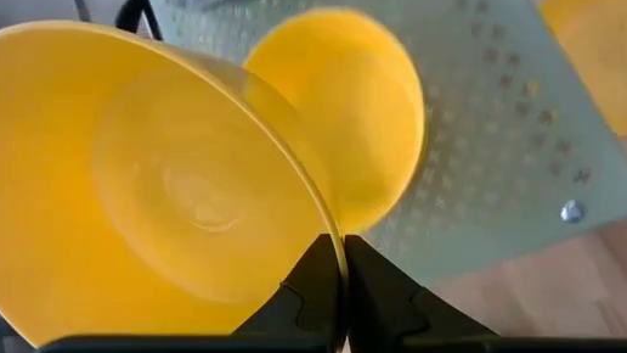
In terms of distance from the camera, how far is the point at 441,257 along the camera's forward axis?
223 mm

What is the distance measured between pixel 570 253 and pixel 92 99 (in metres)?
0.354

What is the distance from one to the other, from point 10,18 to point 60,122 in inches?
144.14

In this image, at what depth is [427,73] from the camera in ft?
0.730

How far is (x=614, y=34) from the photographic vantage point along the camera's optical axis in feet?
0.979

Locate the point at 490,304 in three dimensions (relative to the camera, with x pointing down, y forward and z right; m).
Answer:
(0.116, 0.354, 0.160)

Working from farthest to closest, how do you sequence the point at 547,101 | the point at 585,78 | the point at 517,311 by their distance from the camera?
the point at 517,311 > the point at 585,78 > the point at 547,101

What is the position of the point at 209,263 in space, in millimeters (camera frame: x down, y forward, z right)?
(34, 152, -41)

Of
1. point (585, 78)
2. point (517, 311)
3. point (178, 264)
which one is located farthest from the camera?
point (517, 311)

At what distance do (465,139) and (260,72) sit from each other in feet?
0.401

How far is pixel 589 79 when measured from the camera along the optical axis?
1.005 feet

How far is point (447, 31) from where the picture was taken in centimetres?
21.6

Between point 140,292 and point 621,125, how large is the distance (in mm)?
320

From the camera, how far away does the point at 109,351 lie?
1.32 inches

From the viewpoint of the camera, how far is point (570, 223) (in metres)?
0.186

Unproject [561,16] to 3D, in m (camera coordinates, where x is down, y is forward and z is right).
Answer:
(-0.120, 0.299, 0.187)

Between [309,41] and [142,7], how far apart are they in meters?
0.418

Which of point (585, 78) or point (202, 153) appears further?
point (585, 78)

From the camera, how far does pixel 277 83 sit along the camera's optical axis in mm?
243

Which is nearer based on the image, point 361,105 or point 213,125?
point 213,125

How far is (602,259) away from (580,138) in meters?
0.184

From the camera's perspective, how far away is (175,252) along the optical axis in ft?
0.505

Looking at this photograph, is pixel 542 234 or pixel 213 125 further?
pixel 542 234
